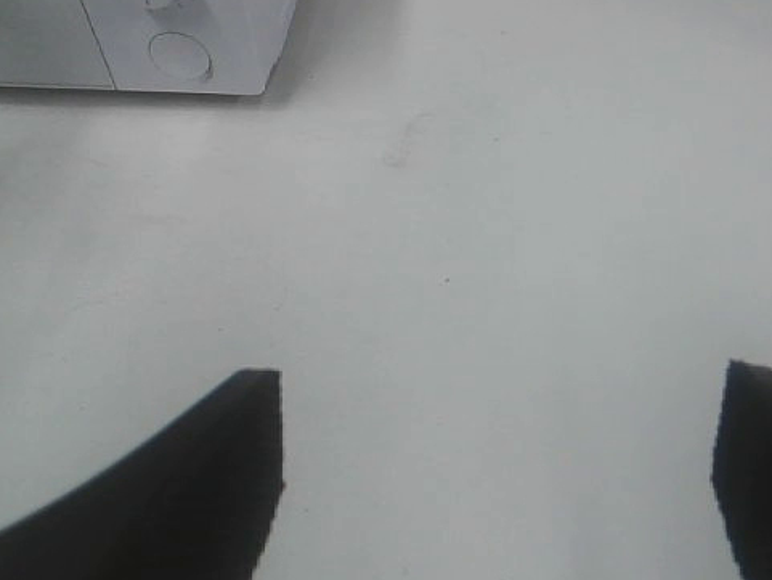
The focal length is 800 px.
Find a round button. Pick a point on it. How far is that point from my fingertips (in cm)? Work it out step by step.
Where the fingertips would meet: pixel (501, 424), depth ≈ 12.0 cm
Round button: pixel (182, 55), depth ≈ 48.9 cm
Ahead = object depth - fingertip depth = 48.9 - 12.0 = 36.9 cm
Right of the fingertips ≈ -19.3 cm
Down from the fingertips ≈ -12.9 cm
Straight-line distance = √(ahead² + right² + down²) = √(36.9² + (-19.3)² + (-12.9)²) = 43.6 cm
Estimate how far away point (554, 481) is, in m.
0.372
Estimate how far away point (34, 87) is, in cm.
51.2
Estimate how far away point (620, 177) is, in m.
0.507
